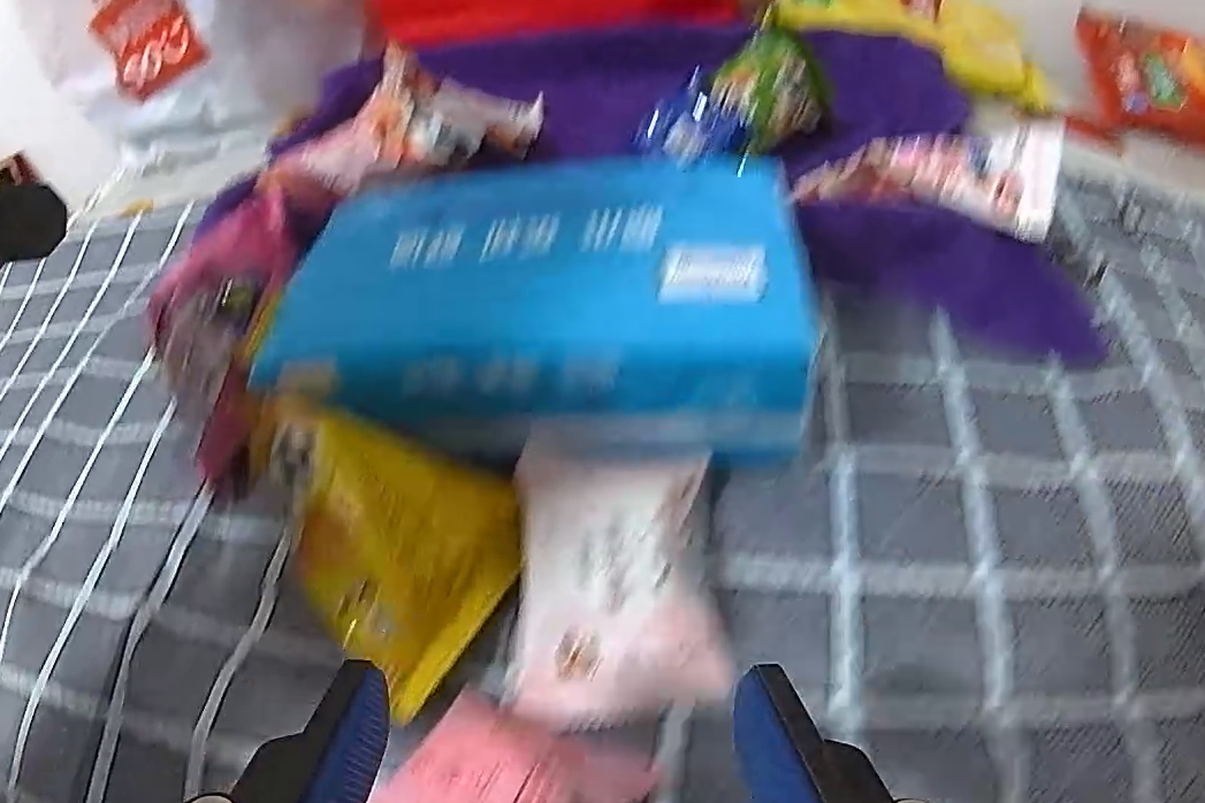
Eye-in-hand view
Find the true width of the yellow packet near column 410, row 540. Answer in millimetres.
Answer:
73 millimetres
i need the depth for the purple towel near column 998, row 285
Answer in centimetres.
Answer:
That's 20.8 centimetres.
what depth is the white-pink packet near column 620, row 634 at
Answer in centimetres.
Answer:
About 17.1 centimetres from the camera.
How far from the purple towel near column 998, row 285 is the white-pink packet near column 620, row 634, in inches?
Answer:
Best guess: 7.1 inches.
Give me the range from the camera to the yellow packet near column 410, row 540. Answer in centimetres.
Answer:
I'd say 17.7 centimetres.
